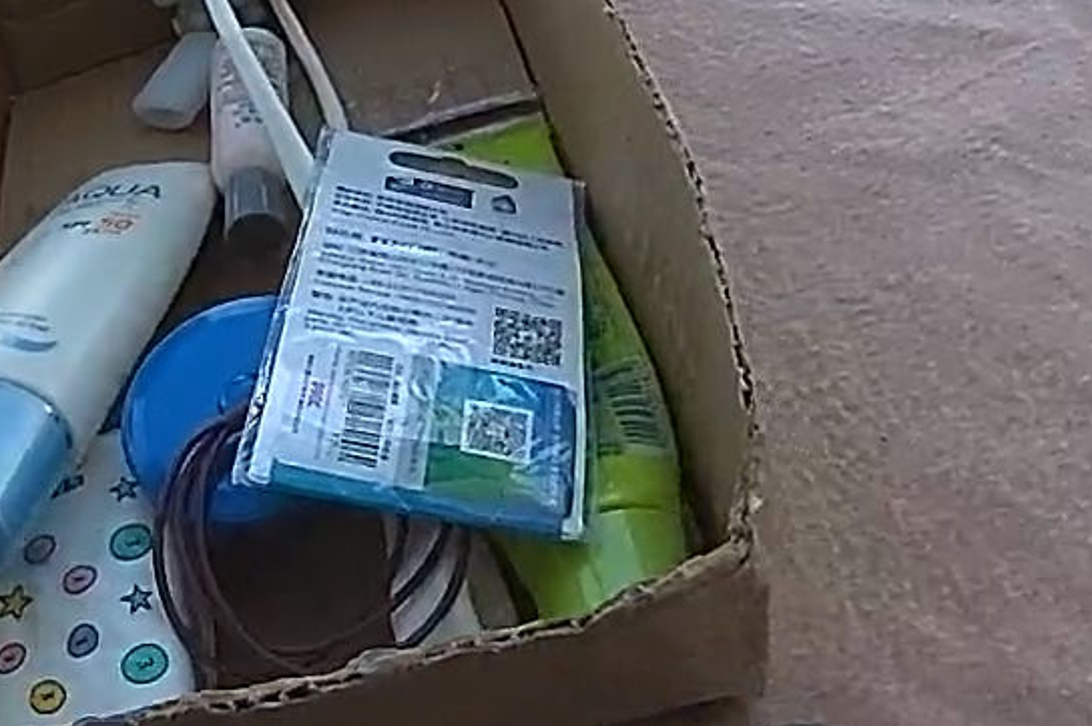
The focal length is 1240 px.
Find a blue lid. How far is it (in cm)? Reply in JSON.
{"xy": [203, 394], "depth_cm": 22.7}
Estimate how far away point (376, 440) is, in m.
0.205
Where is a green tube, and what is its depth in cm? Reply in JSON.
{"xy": [615, 444], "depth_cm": 22.0}
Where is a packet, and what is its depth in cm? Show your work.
Location: (434, 323)
Endpoints: (284, 306), (588, 362)
Span in the image = sqrt((588 - 284)**2 + (362 - 306)**2) = 309 px
Physical span ~ 5.7 cm
Depth = focal length * physical span / span in the image = 1240 * 5.7 / 309 = 22.9 cm
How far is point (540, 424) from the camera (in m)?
0.215
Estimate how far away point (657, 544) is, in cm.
20.4
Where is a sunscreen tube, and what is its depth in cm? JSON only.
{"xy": [23, 364], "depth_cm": 22.0}
